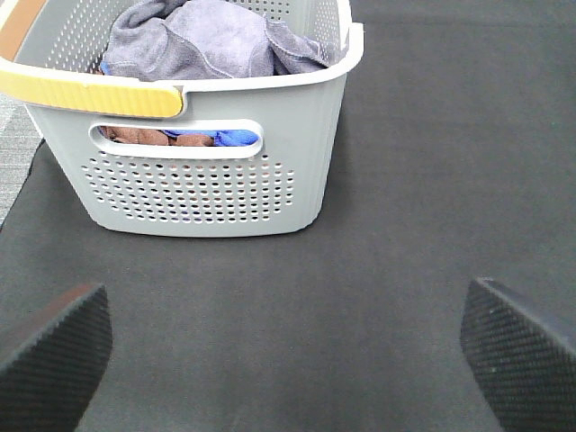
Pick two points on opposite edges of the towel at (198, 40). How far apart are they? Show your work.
Real size: about 23.8 cm
Opposite edges: (109, 40), (314, 40)
Size in pixels = 314 - 109 = 205 px
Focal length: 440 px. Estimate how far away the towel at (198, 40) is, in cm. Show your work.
Depth = focal length * real size / size in pixels = 440 * 23.8 / 205 = 51.1 cm
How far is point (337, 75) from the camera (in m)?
0.29
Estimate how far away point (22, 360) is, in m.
0.08
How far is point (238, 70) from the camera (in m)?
0.47
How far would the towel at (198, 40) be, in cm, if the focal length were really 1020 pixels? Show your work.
Depth = focal length * real size / size in pixels = 1020 * 23.8 / 205 = 118.4 cm
